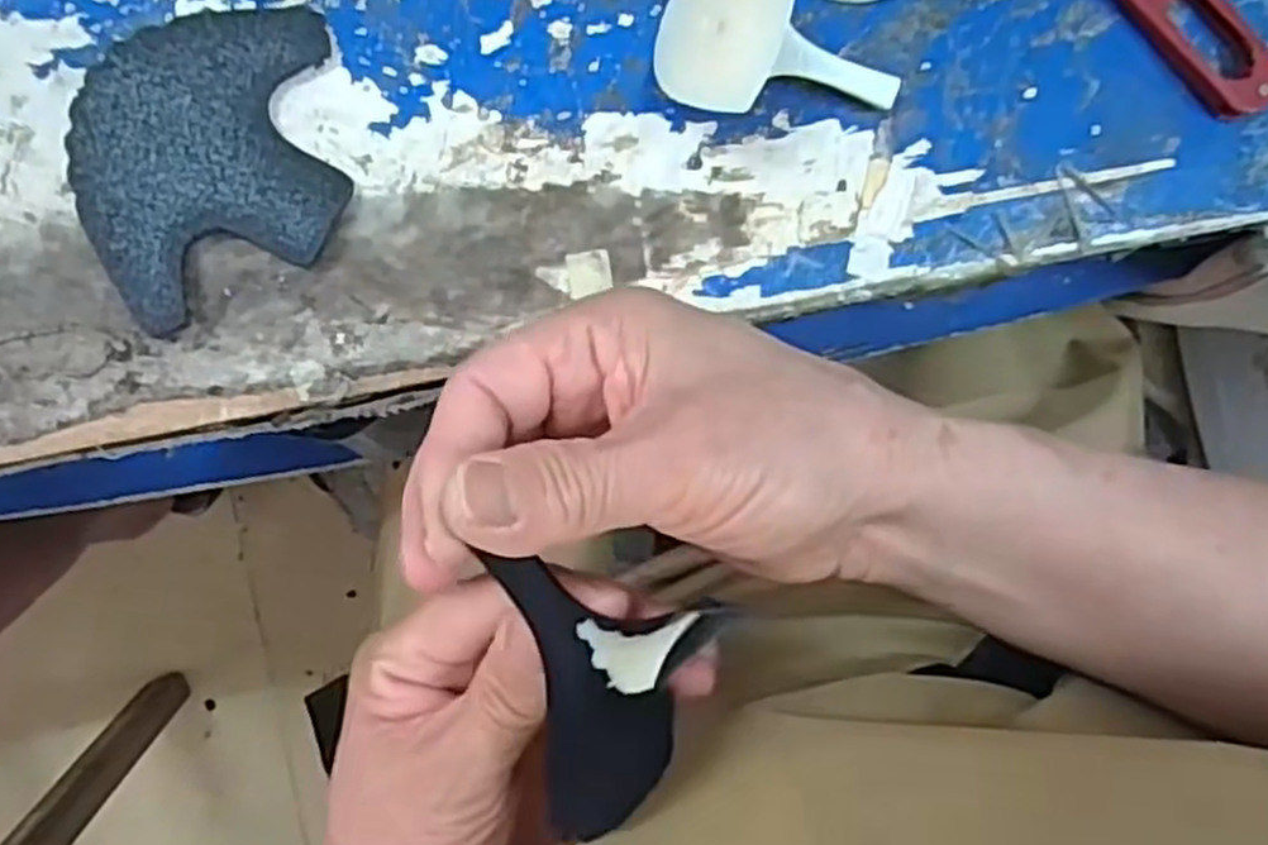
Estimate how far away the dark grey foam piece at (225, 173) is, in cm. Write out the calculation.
Opposite edges: (178, 17), (176, 336)
Actual span ~ 9.2 cm
Span in pixels = sqrt((178 - 176)**2 + (336 - 17)**2) = 319 px
Focal length ~ 960 px
Distance from the camera = focal length * actual span / span in pixels = 960 * 9.2 / 319 = 27.7 cm
